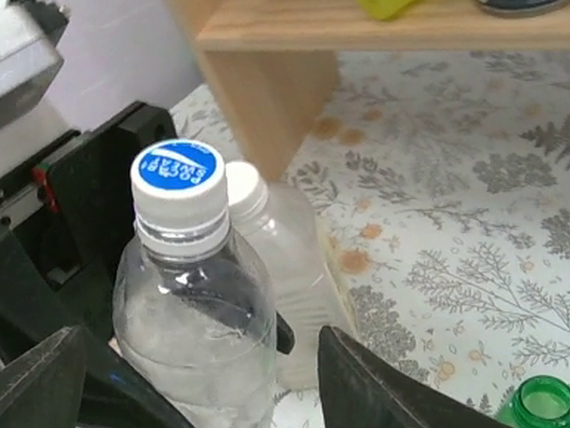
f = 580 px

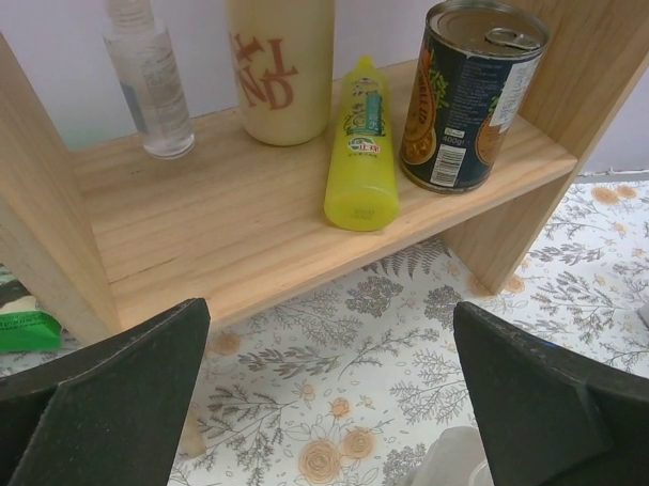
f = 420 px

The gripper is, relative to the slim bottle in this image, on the right.
